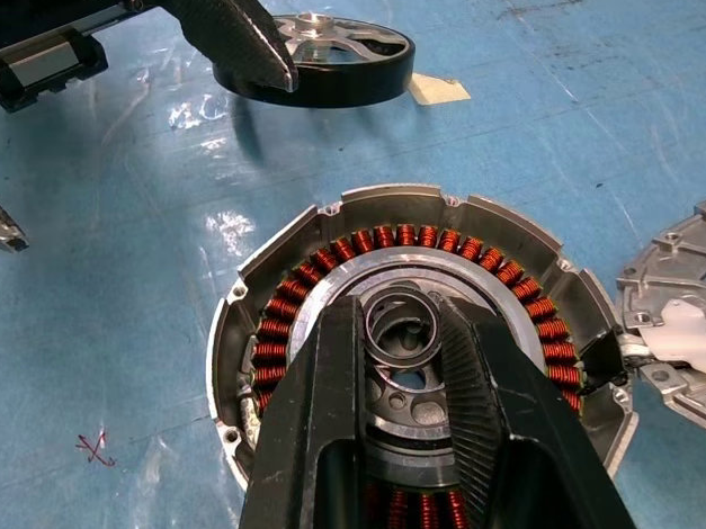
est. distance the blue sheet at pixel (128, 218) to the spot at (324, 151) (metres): 0.08
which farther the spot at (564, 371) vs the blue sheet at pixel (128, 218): blue sheet at pixel (128, 218)
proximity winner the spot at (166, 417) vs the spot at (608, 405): spot at (608, 405)
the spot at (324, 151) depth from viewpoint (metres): 0.18
